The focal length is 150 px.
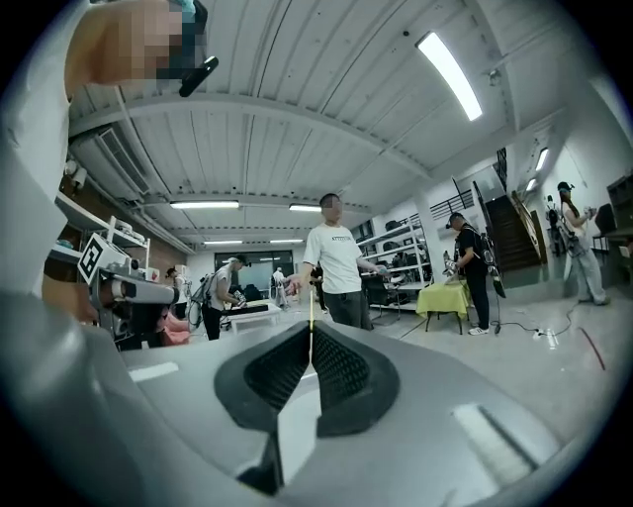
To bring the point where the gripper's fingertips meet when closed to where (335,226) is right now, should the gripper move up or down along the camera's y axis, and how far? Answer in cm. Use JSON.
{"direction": "up", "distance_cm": 27.3}

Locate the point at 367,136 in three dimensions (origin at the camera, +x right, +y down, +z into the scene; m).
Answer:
(0.769, -1.609, 1.768)

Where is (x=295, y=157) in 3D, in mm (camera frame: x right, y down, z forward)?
(-290, -1468, 2183)

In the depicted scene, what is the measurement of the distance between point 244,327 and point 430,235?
3.852 metres

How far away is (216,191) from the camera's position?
260.7cm

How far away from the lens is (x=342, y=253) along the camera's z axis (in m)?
1.284

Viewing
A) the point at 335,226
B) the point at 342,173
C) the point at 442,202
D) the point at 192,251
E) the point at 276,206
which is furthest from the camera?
the point at 442,202

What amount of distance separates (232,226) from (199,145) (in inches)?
120.26

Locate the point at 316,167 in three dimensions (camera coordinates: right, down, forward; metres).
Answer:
(0.048, -1.449, 2.474)

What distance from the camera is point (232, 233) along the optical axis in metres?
4.478

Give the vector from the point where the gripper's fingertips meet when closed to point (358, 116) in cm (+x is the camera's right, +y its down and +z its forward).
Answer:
(59.1, -177.1, 141.2)

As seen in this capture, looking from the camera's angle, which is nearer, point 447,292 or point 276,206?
point 447,292

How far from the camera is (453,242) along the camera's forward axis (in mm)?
5598

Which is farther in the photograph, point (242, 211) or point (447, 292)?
point (242, 211)

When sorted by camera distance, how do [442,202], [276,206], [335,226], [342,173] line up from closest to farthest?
[335,226] → [342,173] → [276,206] → [442,202]

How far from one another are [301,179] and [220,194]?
1698 mm

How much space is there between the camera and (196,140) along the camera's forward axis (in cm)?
142.4

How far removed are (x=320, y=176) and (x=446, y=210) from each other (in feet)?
23.607

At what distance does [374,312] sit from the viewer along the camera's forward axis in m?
3.473

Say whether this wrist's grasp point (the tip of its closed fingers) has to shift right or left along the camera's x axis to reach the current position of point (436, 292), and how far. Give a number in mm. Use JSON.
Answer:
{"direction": "right", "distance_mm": 1794}

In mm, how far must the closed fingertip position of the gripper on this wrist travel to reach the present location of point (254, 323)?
2142

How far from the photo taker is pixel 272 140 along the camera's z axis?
177.4 cm

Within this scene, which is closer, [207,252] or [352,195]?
[352,195]

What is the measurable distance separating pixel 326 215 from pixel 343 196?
247.9 cm

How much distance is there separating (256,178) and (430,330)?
12.900 feet

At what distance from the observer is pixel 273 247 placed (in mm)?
5737

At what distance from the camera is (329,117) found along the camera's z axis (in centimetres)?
152.0
